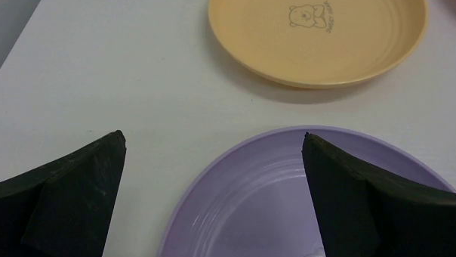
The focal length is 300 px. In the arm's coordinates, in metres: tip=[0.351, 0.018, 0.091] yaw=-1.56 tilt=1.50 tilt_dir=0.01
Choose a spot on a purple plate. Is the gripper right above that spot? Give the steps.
Purple plate: pixel (243, 227)
Where the gripper would land: (228, 192)
Error right in the image ≈ 0.009 m
Error up in the image ≈ -0.023 m
Image right, in the arm's axes = (cos(yaw), sin(yaw)) = (cos(-1.56), sin(-1.56)) = (0.011, -1.000)
Image up, in the arm's axes = (-sin(yaw), cos(yaw)) = (1.000, 0.011)
Move = error right * image right + error up * image up = 0.009 * (0.011, -1.000) + (-0.023) * (1.000, 0.011) = (-0.023, -0.009) m
Target = tip + move = (0.351, 0.018) + (-0.023, -0.009) = (0.328, 0.009) m
Distance to move = sqrt((-0.023)^2 + (-0.009)^2) = 0.025 m
Lined up (within 0.02 m)? 0.025 >= 0.02, so no
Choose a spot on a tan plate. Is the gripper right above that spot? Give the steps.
Tan plate: pixel (312, 12)
Where the gripper would land: (228, 192)
Error right in the image ≈ 0.088 m
Error up in the image ≈ 0.176 m
Image right, in the arm's axes = (cos(yaw), sin(yaw)) = (cos(-1.56), sin(-1.56)) = (0.011, -1.000)
Image up, in the arm's axes = (-sin(yaw), cos(yaw)) = (1.000, 0.011)
Move = error right * image right + error up * image up = 0.088 * (0.011, -1.000) + 0.176 * (1.000, 0.011) = (0.177, -0.086) m
Target = tip + move = (0.351, 0.018) + (0.177, -0.086) = (0.528, -0.068) m
Distance to move = sqrt(0.177^2 + (-0.086)^2) = 0.197 m
Lined up (within 0.02 m)? 0.197 >= 0.02, so no
